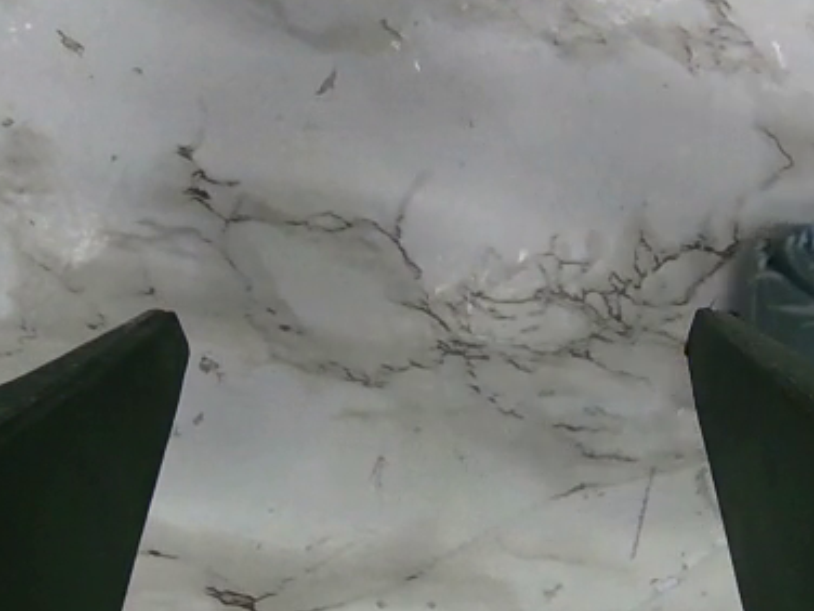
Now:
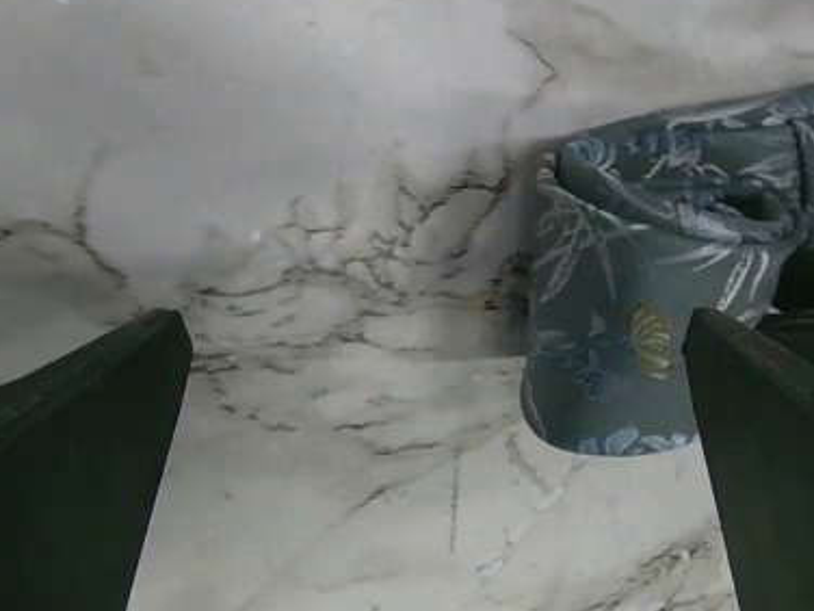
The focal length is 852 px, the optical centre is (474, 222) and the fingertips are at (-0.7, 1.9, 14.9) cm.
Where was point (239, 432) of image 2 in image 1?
[479, 409]
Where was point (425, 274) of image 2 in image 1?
[650, 314]
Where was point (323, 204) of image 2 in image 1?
[576, 243]
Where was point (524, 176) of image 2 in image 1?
[748, 247]
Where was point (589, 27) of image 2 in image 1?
out of view
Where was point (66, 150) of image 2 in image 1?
[399, 173]
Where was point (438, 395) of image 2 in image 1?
[643, 418]
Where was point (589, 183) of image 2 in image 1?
[805, 263]
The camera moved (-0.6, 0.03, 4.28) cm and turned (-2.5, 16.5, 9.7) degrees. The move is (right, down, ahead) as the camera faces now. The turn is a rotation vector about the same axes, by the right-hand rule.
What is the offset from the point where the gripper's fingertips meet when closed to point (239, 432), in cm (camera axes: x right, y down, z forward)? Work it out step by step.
In image 1: (479, 409)
Lens distortion: small
With the camera's turn undone = (479, 409) rotated by (2.5, -16.5, -9.7) degrees = (259, 394)
Parallax in y = 394 - 432 = -38 px
Pixels from centre = 394 - 222 = 172 px
Depth = (focal length * move down - pixels from centre * move ahead) / parallax = (852 * 0.03 - 172 * 4.28) / (-38) = (25.56 - 736.16) / (-38) = -710.6 / (-38) = 18.7 cm
Right of the camera = (x - centre x) * depth / focal length = (239 - 474) * 18.7 / 852 = -5.2 cm
Down from the camera = (y - centre y) * depth / focal length = (432 - 222) * 18.7 / 852 = 4.6 cm
Offset = (right, down, depth) - fingertips = (-5.2, 4.6, 18.7) - (-0.7, 1.9, 14.9) = (-4.5, 2.7, 3.8) cm
Between the fingers? no
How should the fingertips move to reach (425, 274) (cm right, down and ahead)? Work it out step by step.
In image 1: (650, 314)
Lens distortion: small
With the camera's turn undone = (650, 314) rotated by (2.5, -16.5, -9.7) degrees = (413, 265)
Parallax in x = 413 - 425 = -12 px
Pixels from centre = 413 - 474 = -61 px
Depth = (focal length * move right - pixels from centre * move ahead) / parallax = (852 * (-0.6) - (-61) * 4.28) / (-12) = (-511.2 - (-261.08)) / (-12) = -250.12 / (-12) = 20.8 cm
Right of the camera = (x - centre x) * depth / focal length = (425 - 474) * 20.8 / 852 = -1.2 cm
Down from the camera = (y - centre y) * depth / focal length = (274 - 222) * 20.8 / 852 = 1.3 cm
Offset = (right, down, depth) - fingertips = (-1.2, 1.3, 20.8) - (-0.7, 1.9, 14.9) = (-0.5, -0.6, 5.9) cm
Between the fingers? no
